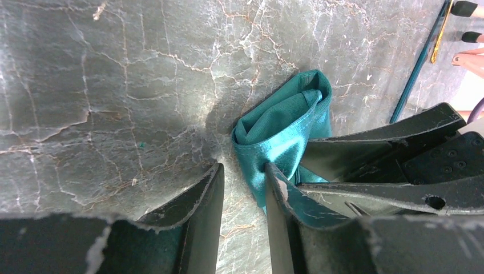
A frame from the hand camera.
Robot, how far forward along the gripper's axis is the cloth near x=287, y=121 from your fingertips? A rough figure will do.
Answer: 2 cm
Where's the cloth near x=287, y=121 relative to the claw, left or right?
A: right
B: left
Answer: A
